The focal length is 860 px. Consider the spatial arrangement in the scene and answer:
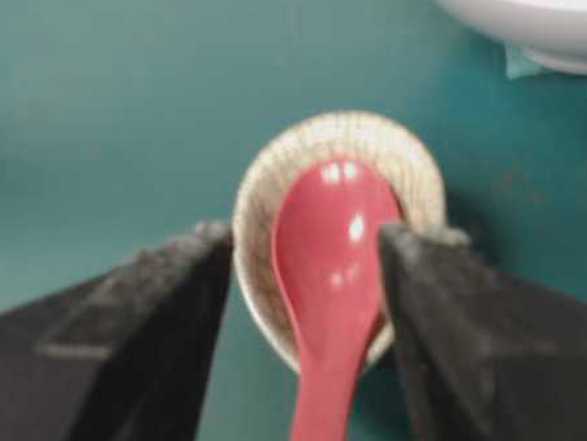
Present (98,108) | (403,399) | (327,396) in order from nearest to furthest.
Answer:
(327,396) → (403,399) → (98,108)

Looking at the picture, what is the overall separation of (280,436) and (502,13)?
0.13m

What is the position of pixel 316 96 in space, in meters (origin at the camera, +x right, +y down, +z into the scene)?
(0.008, -0.046, 0.315)

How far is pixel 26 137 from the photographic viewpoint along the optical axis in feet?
1.10

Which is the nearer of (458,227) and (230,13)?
(458,227)

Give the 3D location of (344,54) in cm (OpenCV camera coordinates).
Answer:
(1.9, -6.3, 32.5)

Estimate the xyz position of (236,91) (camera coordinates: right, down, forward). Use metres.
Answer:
(-0.022, -0.049, 0.325)

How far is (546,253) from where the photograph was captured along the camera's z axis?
25.5cm

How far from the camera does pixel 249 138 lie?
0.31 m

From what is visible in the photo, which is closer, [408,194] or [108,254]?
[408,194]

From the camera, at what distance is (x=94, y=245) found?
29.5 cm

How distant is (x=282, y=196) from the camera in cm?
26.0

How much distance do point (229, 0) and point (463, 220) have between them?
6.01 inches

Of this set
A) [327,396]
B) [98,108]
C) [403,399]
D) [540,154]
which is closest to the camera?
[327,396]

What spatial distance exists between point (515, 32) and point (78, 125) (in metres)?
0.17

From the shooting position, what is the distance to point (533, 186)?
0.27 metres

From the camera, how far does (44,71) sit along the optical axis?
0.36 meters

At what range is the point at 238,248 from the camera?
9.68 inches

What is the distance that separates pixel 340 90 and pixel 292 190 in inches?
2.80

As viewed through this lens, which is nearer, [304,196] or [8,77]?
[304,196]

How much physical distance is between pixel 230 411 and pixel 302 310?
40mm

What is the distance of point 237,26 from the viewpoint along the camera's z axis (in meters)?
0.35

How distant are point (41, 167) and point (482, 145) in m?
0.16
